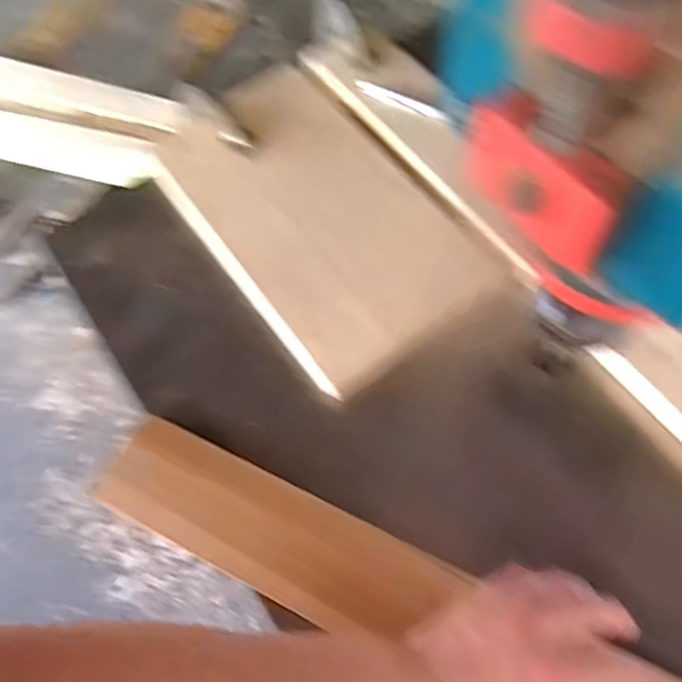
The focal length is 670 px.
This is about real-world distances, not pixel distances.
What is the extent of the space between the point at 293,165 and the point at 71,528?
3.670ft

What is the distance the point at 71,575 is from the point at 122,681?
1196 millimetres

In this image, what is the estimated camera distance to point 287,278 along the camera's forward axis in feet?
1.993

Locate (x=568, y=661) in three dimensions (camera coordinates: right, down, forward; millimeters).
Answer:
(135, 190, 395)

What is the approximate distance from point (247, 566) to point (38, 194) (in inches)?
57.84

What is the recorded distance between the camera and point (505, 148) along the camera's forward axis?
0.273 meters

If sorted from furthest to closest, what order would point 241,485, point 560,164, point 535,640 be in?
point 241,485 → point 535,640 → point 560,164

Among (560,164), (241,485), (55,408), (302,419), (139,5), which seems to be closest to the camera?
(560,164)

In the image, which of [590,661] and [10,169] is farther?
[10,169]

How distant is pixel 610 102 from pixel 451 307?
34.7cm

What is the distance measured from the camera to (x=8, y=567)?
4.965ft

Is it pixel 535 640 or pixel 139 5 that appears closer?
pixel 535 640

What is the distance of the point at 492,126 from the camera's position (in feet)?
0.895

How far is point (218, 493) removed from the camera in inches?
18.39

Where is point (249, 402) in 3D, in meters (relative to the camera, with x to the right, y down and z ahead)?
(-0.079, 0.053, 0.581)

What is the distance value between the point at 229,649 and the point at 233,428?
0.782ft

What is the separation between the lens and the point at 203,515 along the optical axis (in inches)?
18.10

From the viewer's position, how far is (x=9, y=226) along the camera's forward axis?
1670 millimetres

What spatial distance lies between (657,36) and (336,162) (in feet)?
1.564

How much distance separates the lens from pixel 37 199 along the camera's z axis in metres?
1.661

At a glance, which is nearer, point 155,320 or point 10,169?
point 155,320

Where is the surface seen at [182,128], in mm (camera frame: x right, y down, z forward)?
(-157, -210, 663)

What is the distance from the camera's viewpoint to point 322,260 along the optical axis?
61.5 centimetres
